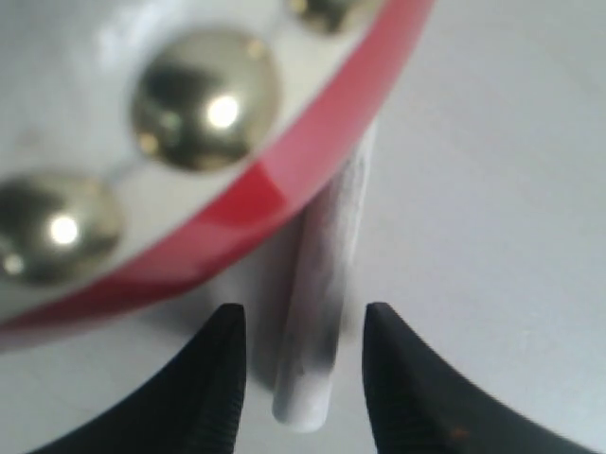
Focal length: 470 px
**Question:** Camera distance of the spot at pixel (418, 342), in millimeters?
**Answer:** ~95mm

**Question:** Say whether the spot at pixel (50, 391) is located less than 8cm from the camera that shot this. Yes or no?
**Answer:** no

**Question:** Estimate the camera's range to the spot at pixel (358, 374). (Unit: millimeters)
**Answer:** ~134mm

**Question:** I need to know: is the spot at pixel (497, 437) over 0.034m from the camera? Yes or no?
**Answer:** yes

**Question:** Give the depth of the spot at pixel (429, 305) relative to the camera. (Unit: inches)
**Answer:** ~5.3in

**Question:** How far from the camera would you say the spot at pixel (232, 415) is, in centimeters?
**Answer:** ~10.0cm

